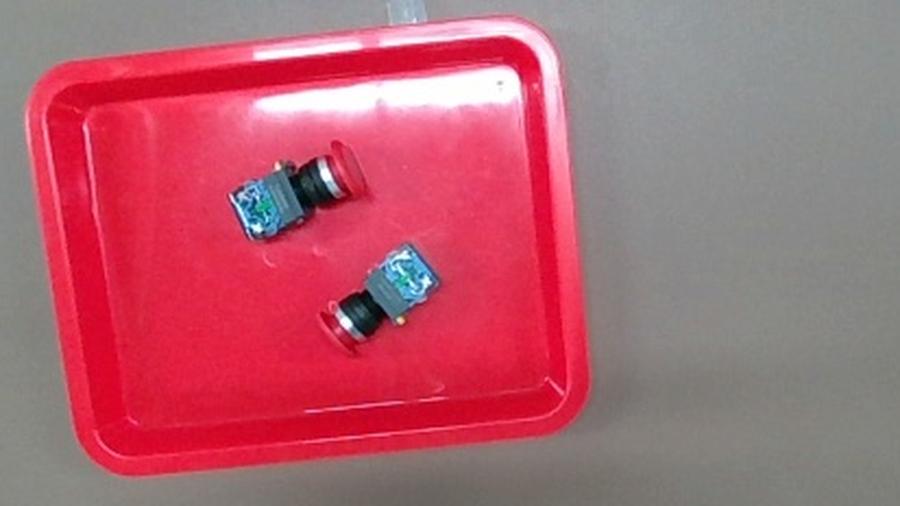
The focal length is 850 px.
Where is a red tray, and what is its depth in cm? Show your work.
Pixel: (201, 360)
Opposite edges: (50, 273), (575, 220)
Span in pixels = sqrt((575 - 50)**2 + (273 - 220)**2) = 528 px
True span ~ 33.4 cm
Depth = focal length * true span / span in pixels = 850 * 33.4 / 528 = 53.8 cm
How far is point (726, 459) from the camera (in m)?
0.575
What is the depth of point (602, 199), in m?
0.554
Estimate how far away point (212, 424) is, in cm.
56.9
